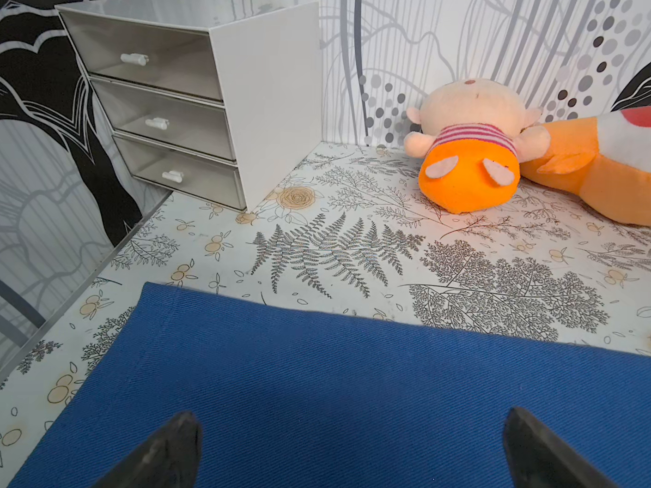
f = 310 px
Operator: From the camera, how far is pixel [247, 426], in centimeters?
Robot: 18.1 cm
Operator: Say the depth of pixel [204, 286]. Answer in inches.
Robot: 10.1 in
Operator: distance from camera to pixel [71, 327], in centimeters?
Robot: 23.1 cm
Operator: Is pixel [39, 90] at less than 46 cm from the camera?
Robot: Yes
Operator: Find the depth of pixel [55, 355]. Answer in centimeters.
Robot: 21.6 cm
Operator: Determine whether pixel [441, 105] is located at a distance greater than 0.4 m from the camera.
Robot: No
